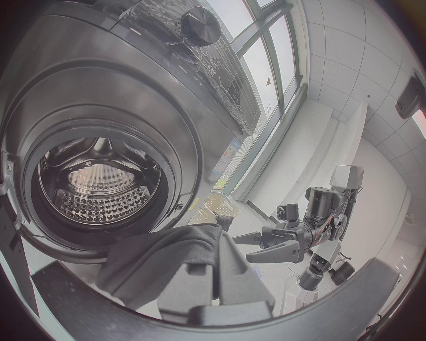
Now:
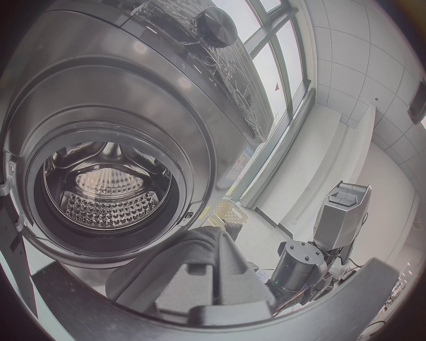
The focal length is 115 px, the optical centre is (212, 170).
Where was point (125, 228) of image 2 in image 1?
[118, 222]
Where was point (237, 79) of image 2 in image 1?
[221, 75]
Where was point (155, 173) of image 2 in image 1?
[146, 168]
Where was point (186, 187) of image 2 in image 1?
[175, 179]
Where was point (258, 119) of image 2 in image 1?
[243, 113]
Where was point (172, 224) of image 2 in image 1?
[163, 216]
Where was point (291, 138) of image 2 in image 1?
[282, 132]
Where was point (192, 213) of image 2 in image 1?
[181, 205]
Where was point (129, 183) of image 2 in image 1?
[120, 179]
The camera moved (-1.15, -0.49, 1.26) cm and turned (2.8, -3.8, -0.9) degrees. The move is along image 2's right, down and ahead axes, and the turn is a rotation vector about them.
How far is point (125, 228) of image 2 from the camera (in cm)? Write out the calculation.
Same point in image 1: (118, 222)
Lens distortion: too large to triangulate
Depth ~ 27.0 cm
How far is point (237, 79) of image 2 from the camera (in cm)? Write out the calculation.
Same point in image 1: (221, 75)
Lens distortion: too large to triangulate
Depth ~ 15.2 cm
